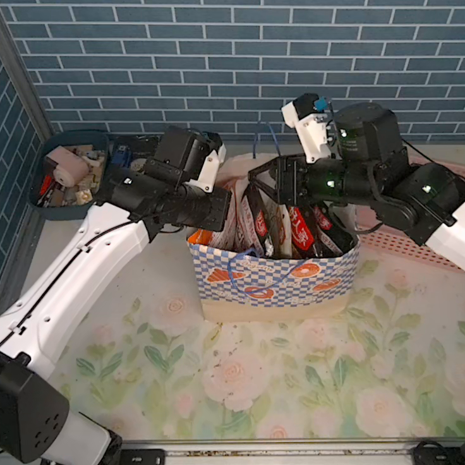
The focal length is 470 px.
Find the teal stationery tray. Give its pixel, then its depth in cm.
(74, 164), 110.8 cm
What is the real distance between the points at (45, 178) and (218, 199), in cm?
61.5
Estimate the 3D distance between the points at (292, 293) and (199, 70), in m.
0.587
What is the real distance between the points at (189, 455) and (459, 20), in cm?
99.8
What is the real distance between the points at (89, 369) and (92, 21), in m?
0.708
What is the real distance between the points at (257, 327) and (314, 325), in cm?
11.3
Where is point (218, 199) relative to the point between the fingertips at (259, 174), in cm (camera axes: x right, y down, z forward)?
-6.2, 3.8, -0.3
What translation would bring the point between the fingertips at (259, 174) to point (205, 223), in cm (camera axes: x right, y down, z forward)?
-8.3, 7.4, 0.1
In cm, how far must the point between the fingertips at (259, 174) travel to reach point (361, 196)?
18.1
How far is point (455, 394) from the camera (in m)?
0.843
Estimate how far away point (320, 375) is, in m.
0.855
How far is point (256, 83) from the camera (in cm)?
113.5
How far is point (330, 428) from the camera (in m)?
0.802
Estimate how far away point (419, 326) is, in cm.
92.0
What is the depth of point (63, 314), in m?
0.448
